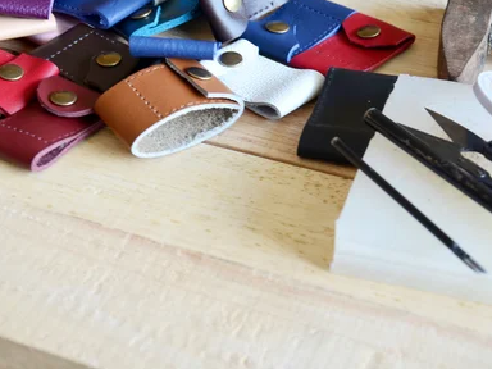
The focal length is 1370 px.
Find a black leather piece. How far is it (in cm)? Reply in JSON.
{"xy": [85, 55], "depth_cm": 81.3}
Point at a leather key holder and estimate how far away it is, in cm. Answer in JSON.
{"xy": [168, 108], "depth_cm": 75.2}
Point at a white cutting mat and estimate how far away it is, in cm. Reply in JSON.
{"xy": [472, 224], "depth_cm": 68.2}
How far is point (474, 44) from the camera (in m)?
0.796
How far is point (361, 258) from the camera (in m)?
0.677
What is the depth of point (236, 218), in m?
0.719
